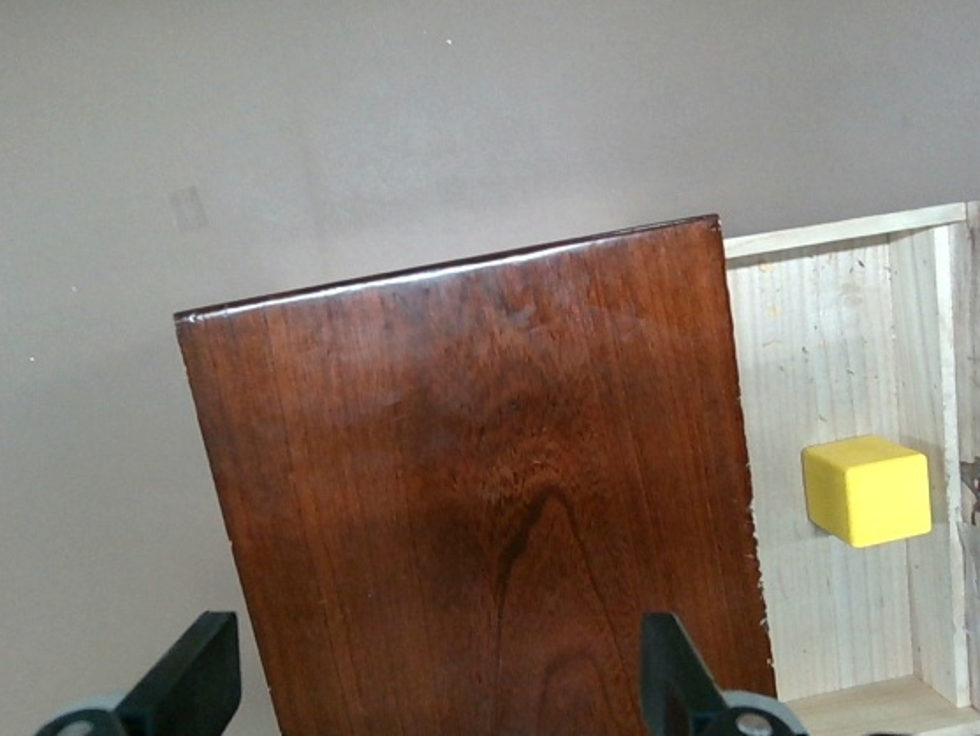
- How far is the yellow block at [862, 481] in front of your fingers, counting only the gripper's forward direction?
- The yellow block at [862, 481] is 0.221 metres ahead.
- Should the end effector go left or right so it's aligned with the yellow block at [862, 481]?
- My answer: right.
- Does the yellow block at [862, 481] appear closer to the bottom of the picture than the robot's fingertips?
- No.
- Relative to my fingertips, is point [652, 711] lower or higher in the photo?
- Point [652, 711] is lower in the photo.
